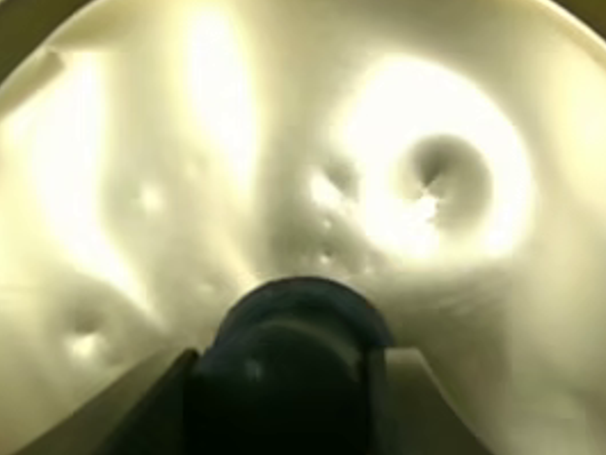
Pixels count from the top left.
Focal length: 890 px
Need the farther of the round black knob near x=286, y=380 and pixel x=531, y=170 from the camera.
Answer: For the round black knob near x=286, y=380 versus pixel x=531, y=170, the deeper object is pixel x=531, y=170.
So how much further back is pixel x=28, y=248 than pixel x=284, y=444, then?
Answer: From the viewpoint, pixel x=28, y=248 is farther than pixel x=284, y=444 by approximately 3.9 centimeters.
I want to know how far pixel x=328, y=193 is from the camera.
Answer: The image puts pixel x=328, y=193 at a depth of 15.1 centimeters.
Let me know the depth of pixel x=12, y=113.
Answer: The depth of pixel x=12, y=113 is 16.0 centimeters.
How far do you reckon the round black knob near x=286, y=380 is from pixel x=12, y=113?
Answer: The distance from the round black knob near x=286, y=380 to pixel x=12, y=113 is 7.5 centimeters.
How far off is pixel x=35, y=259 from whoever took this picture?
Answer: Pixel x=35, y=259 has a depth from the camera of 15.9 centimeters.
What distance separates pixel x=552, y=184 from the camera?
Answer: The z-distance from the camera to pixel x=552, y=184 is 14.6 centimeters.
